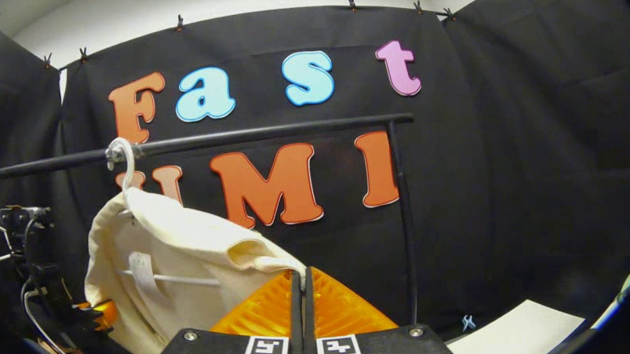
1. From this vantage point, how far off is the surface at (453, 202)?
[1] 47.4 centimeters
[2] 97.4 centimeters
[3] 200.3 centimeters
[2] 97.4 centimeters
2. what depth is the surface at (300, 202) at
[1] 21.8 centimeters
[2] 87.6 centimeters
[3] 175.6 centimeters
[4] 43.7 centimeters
[2] 87.6 centimeters
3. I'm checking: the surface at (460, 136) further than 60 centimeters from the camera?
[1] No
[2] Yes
[2] Yes
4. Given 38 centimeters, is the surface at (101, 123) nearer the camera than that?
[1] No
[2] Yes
[1] No
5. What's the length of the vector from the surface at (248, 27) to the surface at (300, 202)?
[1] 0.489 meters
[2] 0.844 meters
[2] 0.844 meters
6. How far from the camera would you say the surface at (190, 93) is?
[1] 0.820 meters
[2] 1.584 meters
[1] 0.820 meters
